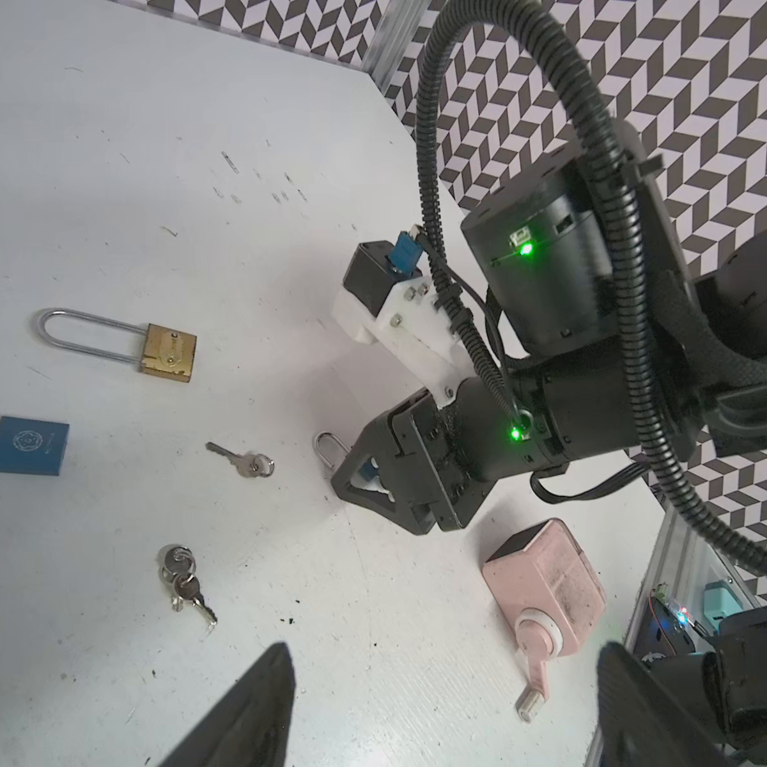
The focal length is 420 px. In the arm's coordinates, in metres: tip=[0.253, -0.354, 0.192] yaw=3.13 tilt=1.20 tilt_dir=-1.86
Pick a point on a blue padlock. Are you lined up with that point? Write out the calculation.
Blue padlock: at (30, 443)
Going straight down, the gripper lands at: (230, 722)
Error right in the image ≈ -0.118 m
Error up in the image ≈ 0.096 m
Image right, in the arm's axes = (cos(yaw), sin(yaw)) = (cos(3.13), sin(3.13)) = (-1.000, 0.012)
Image up, in the arm's axes = (-sin(yaw), cos(yaw)) = (-0.012, -1.000)
Move = error right × image right + error up × image up = -0.118 × (-1.000, 0.012) + 0.096 × (-0.012, -1.000) = (0.117, -0.097) m
New position = tip + move = (0.253, -0.354) + (0.117, -0.097) = (0.370, -0.451) m
Distance to move = √(0.117² + (-0.097)²) = 0.152 m
Lined up (within 0.02 m)? 0.152 ≥ 0.02, so no
